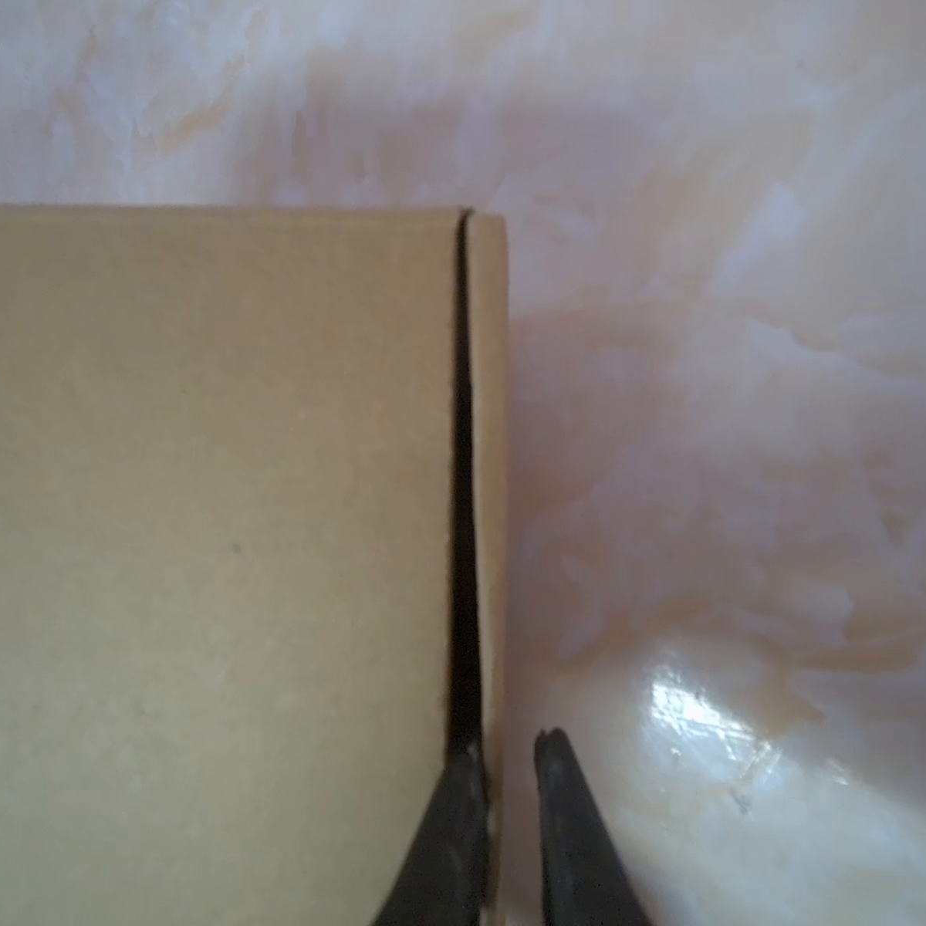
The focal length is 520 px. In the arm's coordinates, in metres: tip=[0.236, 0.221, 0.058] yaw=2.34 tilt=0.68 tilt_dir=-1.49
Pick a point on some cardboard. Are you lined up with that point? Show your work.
Cardboard: pixel (137, 438)
Where the gripper would land if it went straight down: (599, 660)
Gap right in the picture: about -0.058 m
Gap up in the picture: about 0.055 m
Picture right, in the arm's axes = (cos(yaw), sin(yaw)) = (cos(2.34), sin(2.34)) = (-0.696, 0.718)
Picture up, in the arm's axes = (-sin(yaw), cos(yaw)) = (-0.718, -0.696)
Move = gap right * picture right + gap up * picture up = -0.058 * (-0.696, 0.718) + 0.055 * (-0.718, -0.696) = (0.001, -0.080) m
Target = tip + move = (0.236, 0.221) + (0.001, -0.080) = (0.237, 0.141) m
Length of the move = sqrt(0.001^2 + (-0.080)^2) = 0.080 m
Lined up (within 0.02 m)? 0.080 >= 0.02, so no
